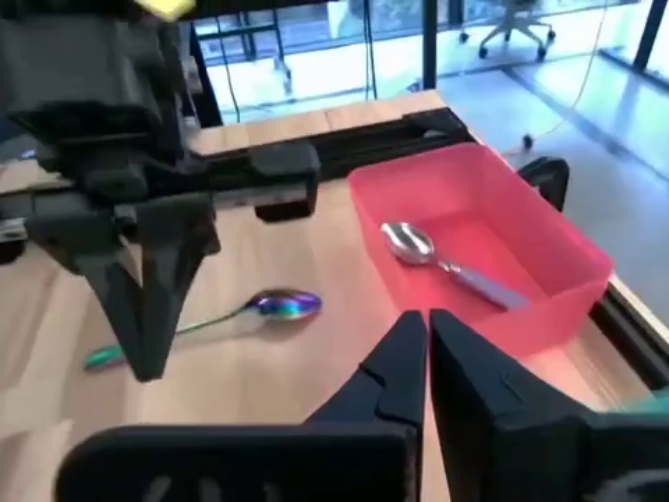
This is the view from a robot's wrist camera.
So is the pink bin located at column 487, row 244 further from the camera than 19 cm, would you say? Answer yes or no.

Yes.

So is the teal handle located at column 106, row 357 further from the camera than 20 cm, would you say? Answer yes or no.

Yes.

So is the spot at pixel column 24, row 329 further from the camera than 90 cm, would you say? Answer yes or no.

No.

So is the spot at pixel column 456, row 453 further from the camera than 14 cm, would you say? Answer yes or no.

No.

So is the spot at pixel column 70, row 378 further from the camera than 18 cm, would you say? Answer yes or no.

Yes.

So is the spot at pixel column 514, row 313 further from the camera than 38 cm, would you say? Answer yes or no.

No.

